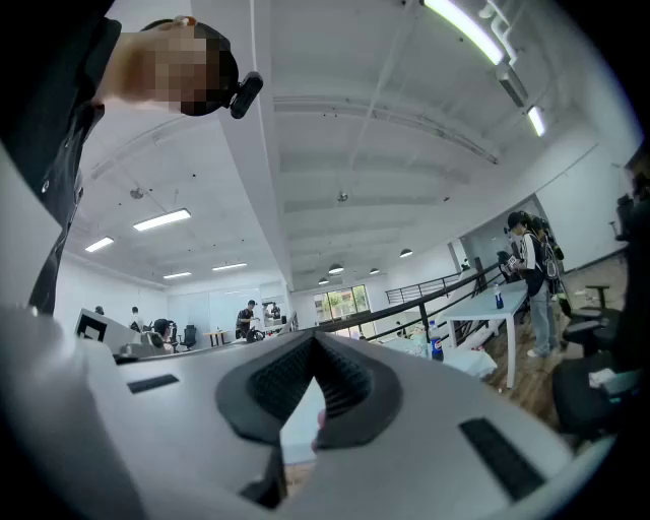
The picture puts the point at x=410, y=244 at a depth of 6.5 meters.
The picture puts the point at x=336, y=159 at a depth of 2.6 meters.
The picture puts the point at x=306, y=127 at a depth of 1.9 meters.
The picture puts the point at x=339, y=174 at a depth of 3.0 meters.
